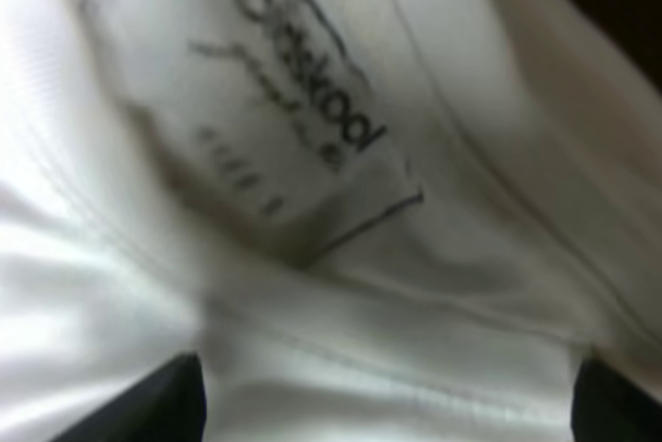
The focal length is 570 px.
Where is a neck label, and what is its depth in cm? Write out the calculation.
Pixel: (273, 110)
Opposite edges: (155, 139), (327, 20)
Apparent size = √((327 − 155)² + (139 − 20)²) = 209 px
Actual size ≈ 3.9 cm
Distance from the camera = focal length × actual size ÷ apparent size = 570 × 3.9 ÷ 209 = 10.6 cm
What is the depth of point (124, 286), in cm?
11.4
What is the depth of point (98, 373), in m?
0.118
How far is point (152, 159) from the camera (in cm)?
10.7
